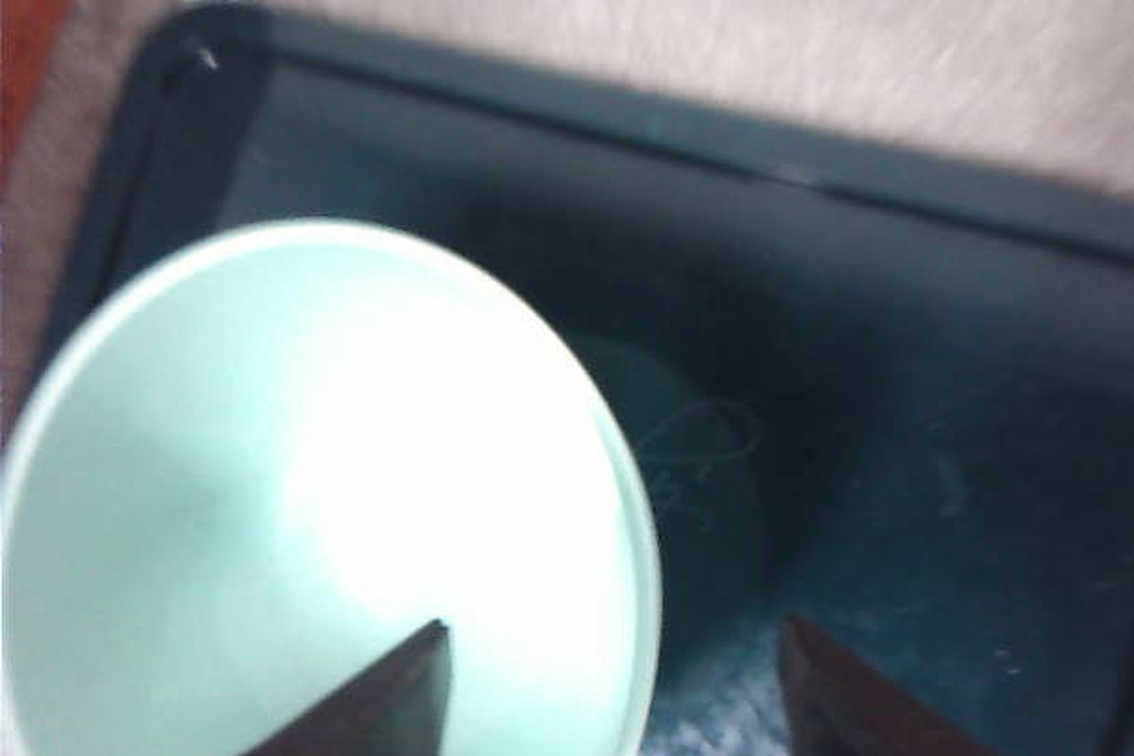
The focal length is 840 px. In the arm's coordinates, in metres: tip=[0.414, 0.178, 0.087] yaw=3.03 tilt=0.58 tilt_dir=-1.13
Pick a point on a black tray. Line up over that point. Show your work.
Black tray: at (891, 373)
Going straight down, the gripper lands at: (624, 643)
Offset right in the picture ≈ 0.039 m
Offset up in the picture ≈ 0.049 m
Picture right, in the arm's axes = (cos(yaw), sin(yaw)) = (cos(3.03), sin(3.03)) = (-0.994, 0.111)
Picture up, in the arm's axes = (-sin(yaw), cos(yaw)) = (-0.111, -0.994)
Move = offset right × picture right + offset up × picture up = 0.039 × (-0.994, 0.111) + 0.049 × (-0.111, -0.994) = (-0.044, -0.044) m
Target = tip + move = (0.414, 0.178) + (-0.044, -0.044) = (0.370, 0.134) m
Distance to move = √((-0.044)² + (-0.044)²) = 0.062 m
Lined up before moving (within 0.02 m)? 0.062 ≥ 0.02, so no
